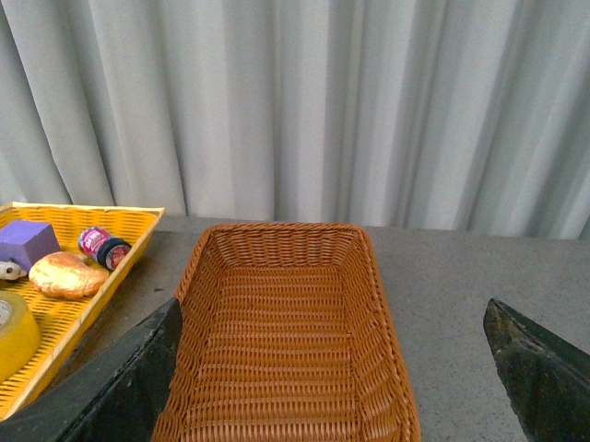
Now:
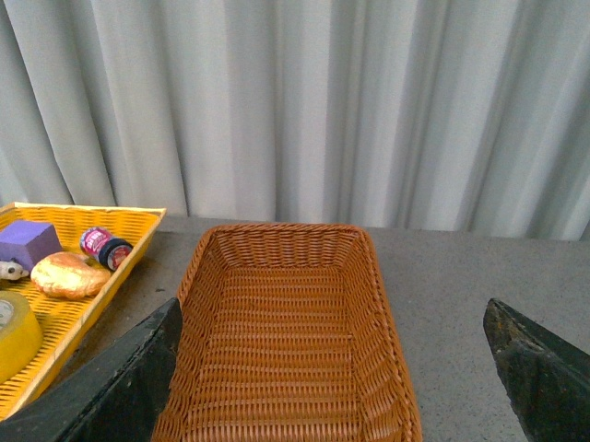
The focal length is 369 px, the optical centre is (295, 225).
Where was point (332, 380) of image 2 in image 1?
[331, 379]
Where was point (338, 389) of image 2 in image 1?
[337, 388]
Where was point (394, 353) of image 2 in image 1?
[392, 352]
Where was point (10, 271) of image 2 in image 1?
[8, 271]
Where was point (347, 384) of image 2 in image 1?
[345, 383]
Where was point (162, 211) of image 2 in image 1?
[161, 210]
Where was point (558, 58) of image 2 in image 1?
[556, 56]
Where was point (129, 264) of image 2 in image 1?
[128, 264]
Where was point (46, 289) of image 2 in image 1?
[44, 289]
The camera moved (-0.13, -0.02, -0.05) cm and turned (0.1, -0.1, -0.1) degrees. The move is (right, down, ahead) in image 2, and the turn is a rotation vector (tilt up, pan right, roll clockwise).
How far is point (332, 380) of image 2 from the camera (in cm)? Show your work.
Same point in image 1: (331, 379)
Lens distortion: small
Without the rotation = (331, 379) rotated by (-0.1, 0.1, 0.1) degrees = (331, 380)
Parallax in x = 331 - 332 = -1 px, too small to triangulate
Depth by eye: about 38.7 cm
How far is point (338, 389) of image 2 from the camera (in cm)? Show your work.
Same point in image 1: (337, 388)
Lens distortion: small
Without the rotation = (337, 388) rotated by (-0.1, 0.1, 0.1) degrees = (337, 389)
Parallax in x = 337 - 338 = -1 px, too small to triangulate
Depth by eye: about 37.9 cm
